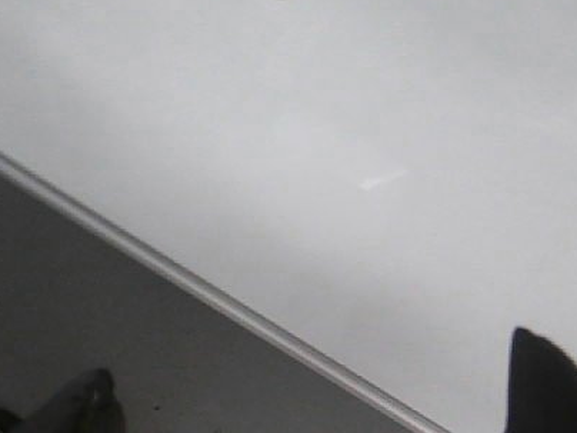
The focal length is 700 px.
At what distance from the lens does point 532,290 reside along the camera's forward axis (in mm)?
378

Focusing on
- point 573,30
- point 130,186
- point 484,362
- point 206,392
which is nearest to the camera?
point 573,30

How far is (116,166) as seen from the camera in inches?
18.38

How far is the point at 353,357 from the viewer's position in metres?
0.465

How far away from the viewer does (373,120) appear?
0.368 metres

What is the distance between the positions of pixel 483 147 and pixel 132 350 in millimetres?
925

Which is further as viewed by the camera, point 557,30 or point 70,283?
point 70,283

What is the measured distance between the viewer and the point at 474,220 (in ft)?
1.220

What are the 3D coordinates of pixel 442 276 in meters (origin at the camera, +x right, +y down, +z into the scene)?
(0.088, 0.034, 0.400)

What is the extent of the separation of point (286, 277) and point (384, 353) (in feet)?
0.262

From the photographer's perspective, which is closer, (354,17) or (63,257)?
(354,17)

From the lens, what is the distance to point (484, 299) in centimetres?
39.5

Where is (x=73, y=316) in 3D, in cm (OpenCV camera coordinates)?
(-35.5, 16.5, 117.5)

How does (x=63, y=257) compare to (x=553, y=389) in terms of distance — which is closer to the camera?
(x=553, y=389)

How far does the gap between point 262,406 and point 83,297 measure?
1.141 feet

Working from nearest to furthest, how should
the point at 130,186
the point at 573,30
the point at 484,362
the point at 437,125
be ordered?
the point at 573,30 → the point at 437,125 → the point at 484,362 → the point at 130,186

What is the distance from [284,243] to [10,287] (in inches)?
34.61

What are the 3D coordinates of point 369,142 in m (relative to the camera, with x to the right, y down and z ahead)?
(0.043, -0.040, 0.375)

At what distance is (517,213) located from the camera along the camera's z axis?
1.176 ft

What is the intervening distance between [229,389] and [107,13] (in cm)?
84.5

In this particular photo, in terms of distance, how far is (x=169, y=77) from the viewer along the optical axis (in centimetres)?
41.3

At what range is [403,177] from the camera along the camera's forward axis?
377 mm

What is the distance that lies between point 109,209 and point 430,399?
0.252m
